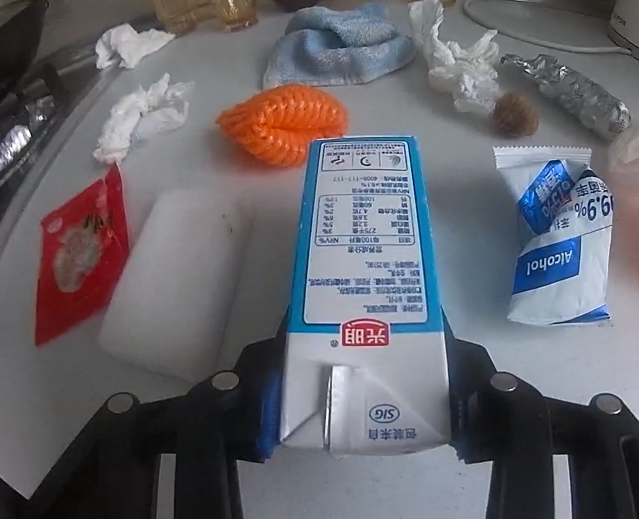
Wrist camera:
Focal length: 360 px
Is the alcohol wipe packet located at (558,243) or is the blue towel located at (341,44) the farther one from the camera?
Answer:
The blue towel
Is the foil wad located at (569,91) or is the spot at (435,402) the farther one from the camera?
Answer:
The foil wad located at (569,91)
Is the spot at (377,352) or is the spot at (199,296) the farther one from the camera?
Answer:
The spot at (199,296)
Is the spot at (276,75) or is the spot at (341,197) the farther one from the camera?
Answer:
The spot at (276,75)
